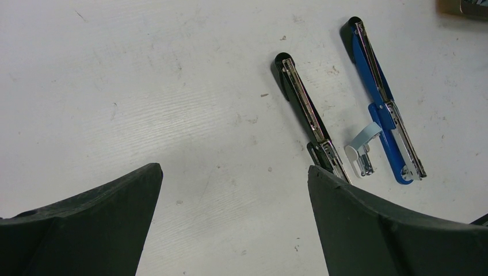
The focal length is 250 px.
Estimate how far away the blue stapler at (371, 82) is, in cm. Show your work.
Real size ≈ 27.5 cm
Edges: (347, 23), (412, 180)
Size in pixels = √((412 - 347)² + (180 - 23)²) = 170 px
Depth = focal length × real size / size in pixels = 250 × 27.5 / 170 = 40.4 cm
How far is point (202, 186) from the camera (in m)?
0.347
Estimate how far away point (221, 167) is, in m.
0.354
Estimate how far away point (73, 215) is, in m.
0.073
